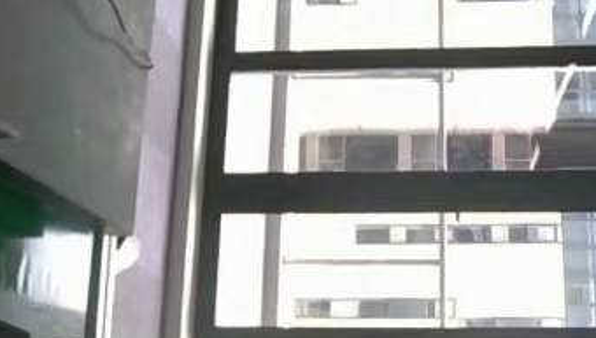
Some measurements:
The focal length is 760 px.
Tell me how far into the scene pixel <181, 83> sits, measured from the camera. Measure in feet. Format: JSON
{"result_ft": 9.7}
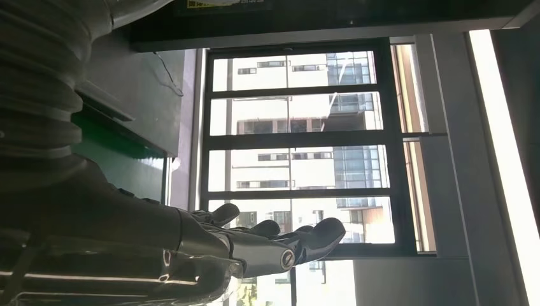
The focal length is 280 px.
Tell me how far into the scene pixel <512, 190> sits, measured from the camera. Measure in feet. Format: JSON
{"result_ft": 5.1}
